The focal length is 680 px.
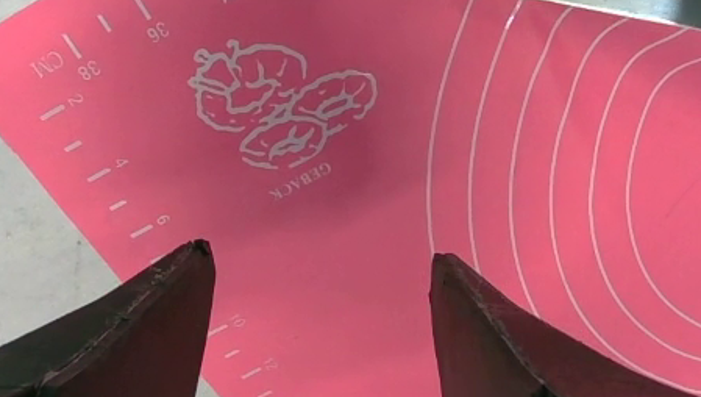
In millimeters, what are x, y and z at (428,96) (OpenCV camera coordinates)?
(20, -26, 174)

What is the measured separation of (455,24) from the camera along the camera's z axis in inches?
6.56

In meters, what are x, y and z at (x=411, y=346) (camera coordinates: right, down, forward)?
(0.019, 0.045, 0.210)

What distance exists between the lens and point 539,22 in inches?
6.67

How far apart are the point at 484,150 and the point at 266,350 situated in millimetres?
87

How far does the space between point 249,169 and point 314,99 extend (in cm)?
2.5

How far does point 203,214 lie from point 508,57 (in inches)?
3.52

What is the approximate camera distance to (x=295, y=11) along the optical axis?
16.0 cm

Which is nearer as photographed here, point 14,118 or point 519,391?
point 519,391

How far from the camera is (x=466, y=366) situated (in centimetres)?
10.5

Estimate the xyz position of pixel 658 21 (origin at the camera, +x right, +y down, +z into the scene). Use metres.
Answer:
(0.074, -0.043, 0.162)

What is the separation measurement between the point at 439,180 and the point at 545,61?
4.2 centimetres

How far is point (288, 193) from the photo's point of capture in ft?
0.593

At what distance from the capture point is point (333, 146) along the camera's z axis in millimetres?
177

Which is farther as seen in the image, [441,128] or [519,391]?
[441,128]

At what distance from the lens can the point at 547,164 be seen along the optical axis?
0.188m

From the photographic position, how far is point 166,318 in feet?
0.374

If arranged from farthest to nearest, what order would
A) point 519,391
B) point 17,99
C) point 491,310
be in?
point 17,99, point 491,310, point 519,391

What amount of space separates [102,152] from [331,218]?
6.2 cm

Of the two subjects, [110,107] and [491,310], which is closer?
[491,310]

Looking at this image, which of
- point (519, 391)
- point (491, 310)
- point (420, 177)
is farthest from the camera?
point (420, 177)

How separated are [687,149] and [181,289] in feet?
0.484

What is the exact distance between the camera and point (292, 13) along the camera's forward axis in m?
0.160
